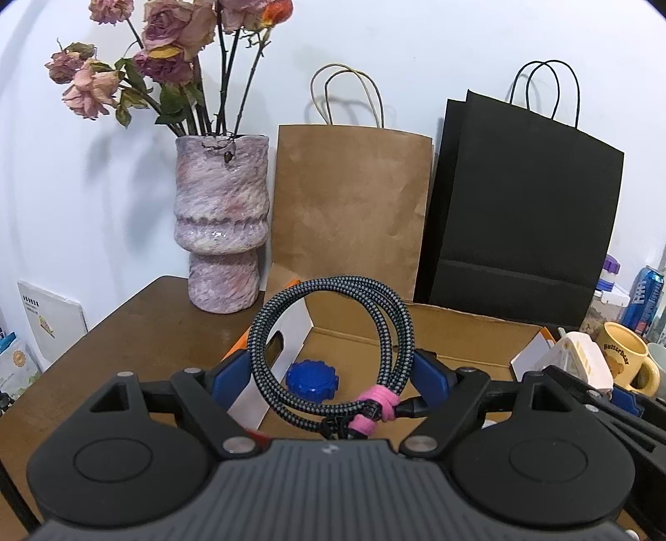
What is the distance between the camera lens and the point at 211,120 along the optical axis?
0.424m

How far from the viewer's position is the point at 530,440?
0.173 feet

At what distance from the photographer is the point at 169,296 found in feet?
1.474

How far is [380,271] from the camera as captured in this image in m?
0.403

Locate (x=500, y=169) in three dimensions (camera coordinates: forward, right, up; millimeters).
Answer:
(303, 194, 123)

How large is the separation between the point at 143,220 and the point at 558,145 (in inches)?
26.67

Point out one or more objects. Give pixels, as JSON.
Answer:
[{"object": "coiled cable", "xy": [333, 354]}]

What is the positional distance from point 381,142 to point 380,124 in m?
0.065

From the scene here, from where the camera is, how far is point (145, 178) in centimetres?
47.9

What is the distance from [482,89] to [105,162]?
68.8 centimetres

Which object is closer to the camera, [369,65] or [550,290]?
[550,290]

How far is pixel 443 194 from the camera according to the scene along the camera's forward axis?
35.1cm

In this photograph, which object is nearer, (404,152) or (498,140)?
(498,140)

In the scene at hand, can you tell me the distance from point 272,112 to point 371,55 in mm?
171

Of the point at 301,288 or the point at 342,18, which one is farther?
the point at 342,18

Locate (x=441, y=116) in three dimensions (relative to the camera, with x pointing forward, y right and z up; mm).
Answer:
(382, 159, 230)

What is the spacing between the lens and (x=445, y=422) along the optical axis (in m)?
0.068

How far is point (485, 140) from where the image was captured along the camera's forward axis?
295mm
